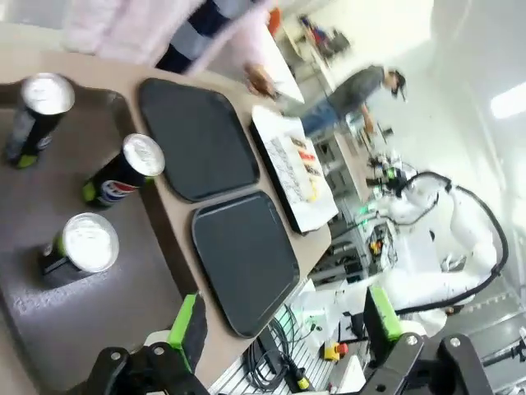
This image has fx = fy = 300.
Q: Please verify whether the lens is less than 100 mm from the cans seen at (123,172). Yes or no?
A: no
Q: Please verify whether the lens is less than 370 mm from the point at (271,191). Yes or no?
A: no
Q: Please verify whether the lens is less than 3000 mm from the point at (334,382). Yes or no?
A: yes
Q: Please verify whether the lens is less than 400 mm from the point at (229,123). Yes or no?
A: no
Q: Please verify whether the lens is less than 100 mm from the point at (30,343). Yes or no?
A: no
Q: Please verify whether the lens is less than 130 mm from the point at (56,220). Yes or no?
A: no
